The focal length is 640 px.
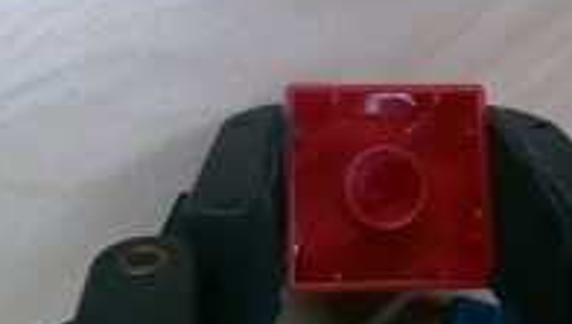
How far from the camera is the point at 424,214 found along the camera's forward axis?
0.301 ft

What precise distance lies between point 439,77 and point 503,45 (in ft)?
0.049

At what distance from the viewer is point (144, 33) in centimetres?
12.5

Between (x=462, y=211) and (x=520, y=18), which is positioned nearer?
(x=462, y=211)

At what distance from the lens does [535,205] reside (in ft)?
0.256

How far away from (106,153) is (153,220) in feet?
0.051

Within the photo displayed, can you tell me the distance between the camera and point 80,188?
0.122 meters

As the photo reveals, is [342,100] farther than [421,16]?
No

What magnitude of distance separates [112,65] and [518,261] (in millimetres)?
83

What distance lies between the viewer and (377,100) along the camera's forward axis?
0.305 ft

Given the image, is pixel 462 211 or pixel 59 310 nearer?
pixel 462 211

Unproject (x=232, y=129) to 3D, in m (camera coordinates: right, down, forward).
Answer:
(-0.008, -0.005, 0.094)

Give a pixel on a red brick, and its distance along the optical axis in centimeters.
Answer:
[383,208], 9.1 centimeters

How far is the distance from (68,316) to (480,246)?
2.94 inches

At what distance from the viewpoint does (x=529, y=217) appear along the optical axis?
7.9cm

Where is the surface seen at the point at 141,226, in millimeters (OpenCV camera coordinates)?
(-27, 12, 121)

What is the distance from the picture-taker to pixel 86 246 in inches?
4.74

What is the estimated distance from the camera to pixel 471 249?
0.297ft
